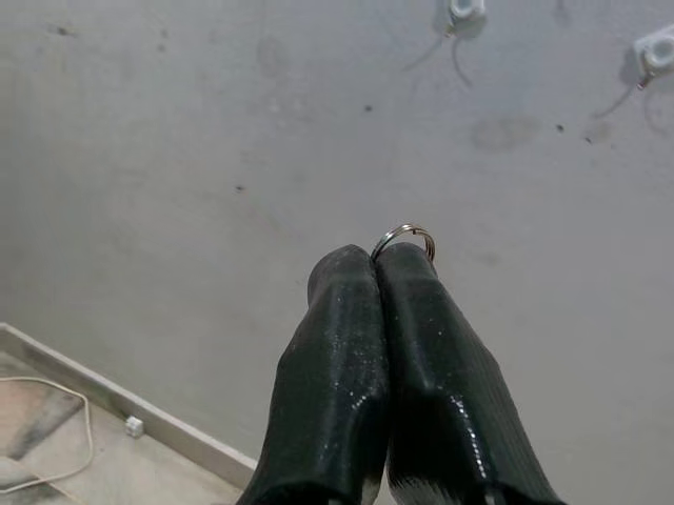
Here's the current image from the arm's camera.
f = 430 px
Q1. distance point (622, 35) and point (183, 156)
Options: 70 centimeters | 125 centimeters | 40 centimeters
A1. 70 centimeters

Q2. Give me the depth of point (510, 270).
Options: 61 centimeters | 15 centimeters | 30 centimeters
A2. 61 centimeters

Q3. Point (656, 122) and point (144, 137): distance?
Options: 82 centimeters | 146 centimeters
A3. 82 centimeters

